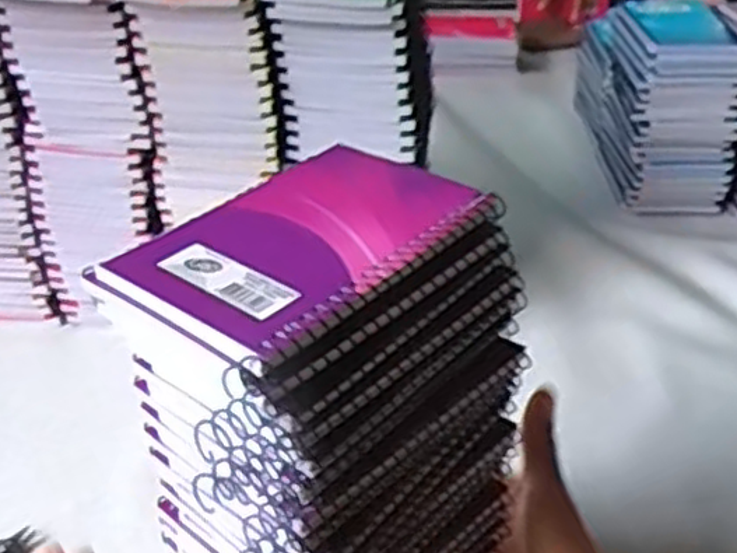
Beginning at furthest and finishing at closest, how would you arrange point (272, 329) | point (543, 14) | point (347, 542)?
point (543, 14)
point (347, 542)
point (272, 329)

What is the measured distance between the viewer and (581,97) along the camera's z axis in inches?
40.66

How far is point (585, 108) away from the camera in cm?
102.6

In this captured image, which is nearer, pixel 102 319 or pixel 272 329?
pixel 272 329

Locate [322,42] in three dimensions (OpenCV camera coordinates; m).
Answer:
(-0.030, -0.153, 0.586)

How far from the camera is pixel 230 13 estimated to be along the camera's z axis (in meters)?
0.574

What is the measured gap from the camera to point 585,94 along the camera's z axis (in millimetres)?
1019

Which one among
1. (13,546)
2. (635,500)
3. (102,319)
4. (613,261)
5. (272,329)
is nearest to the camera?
(272,329)

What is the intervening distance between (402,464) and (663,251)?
0.560 m

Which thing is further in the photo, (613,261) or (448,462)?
(613,261)

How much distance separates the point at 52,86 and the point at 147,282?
0.373 meters

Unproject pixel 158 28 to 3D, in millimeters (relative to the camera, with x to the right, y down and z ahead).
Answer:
(-140, -165, 588)

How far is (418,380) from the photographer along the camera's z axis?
33.5 cm

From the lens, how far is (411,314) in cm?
32.0

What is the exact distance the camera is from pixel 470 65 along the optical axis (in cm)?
117.5

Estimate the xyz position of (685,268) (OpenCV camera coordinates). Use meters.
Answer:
(0.278, -0.008, 0.816)

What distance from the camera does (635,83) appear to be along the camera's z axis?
835 mm

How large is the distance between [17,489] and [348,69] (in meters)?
0.356

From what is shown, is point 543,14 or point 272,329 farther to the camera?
point 543,14

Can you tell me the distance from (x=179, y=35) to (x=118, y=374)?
259mm

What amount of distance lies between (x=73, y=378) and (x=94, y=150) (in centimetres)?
17.6

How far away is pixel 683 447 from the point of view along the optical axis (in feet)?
2.124

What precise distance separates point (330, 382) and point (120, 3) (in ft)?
1.242
